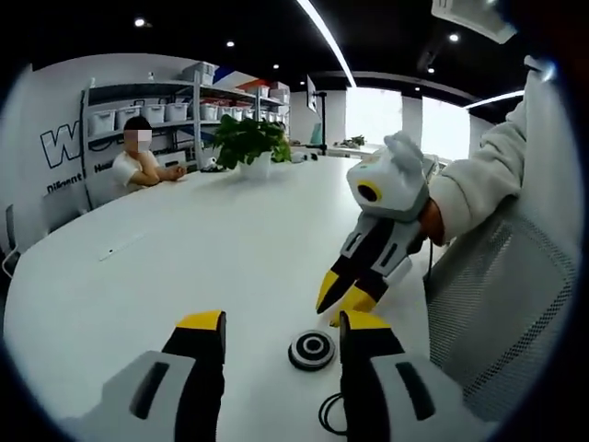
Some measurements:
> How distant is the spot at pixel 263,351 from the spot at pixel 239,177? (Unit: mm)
Approximately 872mm.
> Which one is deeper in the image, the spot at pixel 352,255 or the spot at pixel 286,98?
The spot at pixel 286,98.
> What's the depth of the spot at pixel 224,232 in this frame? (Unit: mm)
Approximately 402mm.
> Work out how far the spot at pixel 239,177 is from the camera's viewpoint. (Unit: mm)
Approximately 927mm.
